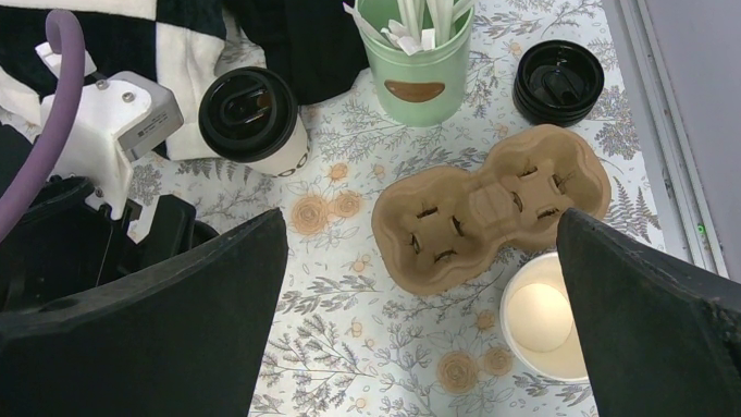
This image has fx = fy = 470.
Operator: does the gripper need to shift left to line up with the black lid at x=247, y=111
Robot: yes
Operator: What's the distance from my viewpoint to the black lid at x=247, y=111? Round it.
Robot: 0.42 meters
Operator: whats the distance gripper tips -> the mint-green cup at x=420, y=80
Round it.
Robot: 0.30 meters
